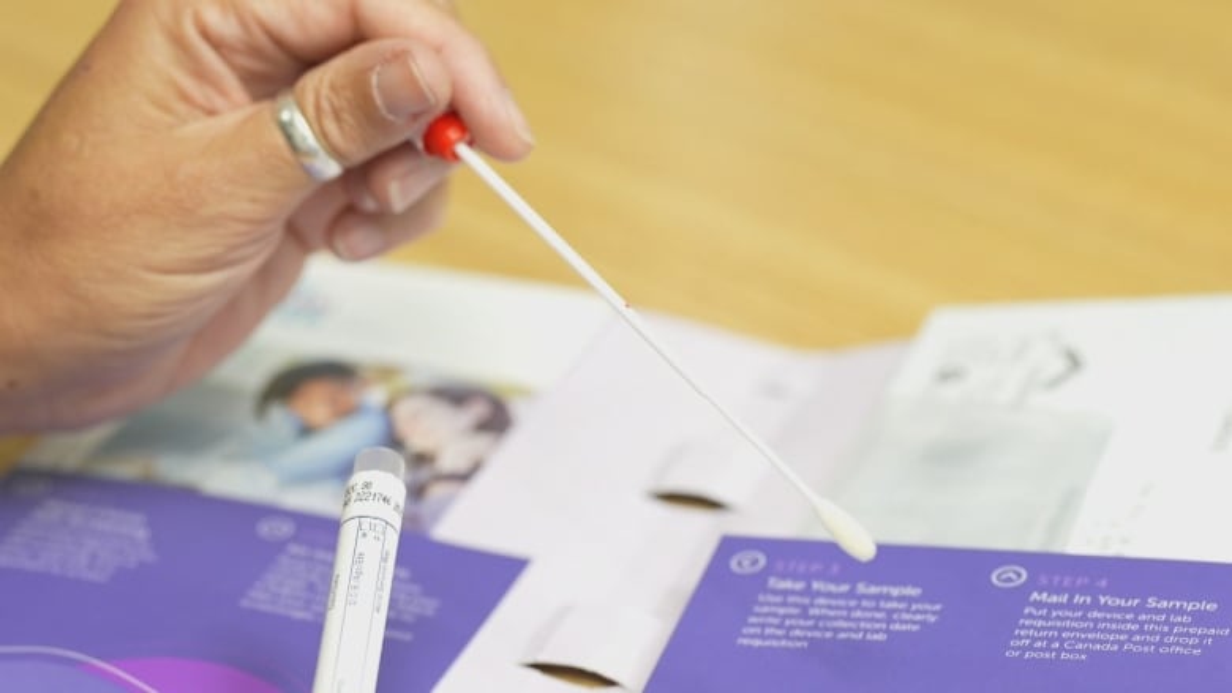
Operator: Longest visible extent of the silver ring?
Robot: Approx. 0.020 m.
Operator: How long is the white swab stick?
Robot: Approx. 0.120 m.
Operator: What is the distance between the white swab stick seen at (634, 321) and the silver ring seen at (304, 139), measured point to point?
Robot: Approx. 0.081 m.
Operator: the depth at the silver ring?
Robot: Approx. 0.492 m.
